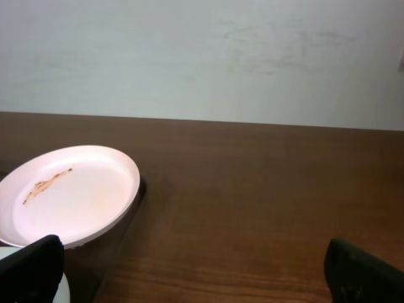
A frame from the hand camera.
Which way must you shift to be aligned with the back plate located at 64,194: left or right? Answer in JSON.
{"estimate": "left"}
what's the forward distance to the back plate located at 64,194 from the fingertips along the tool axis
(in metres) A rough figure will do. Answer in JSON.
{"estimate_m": 0.24}
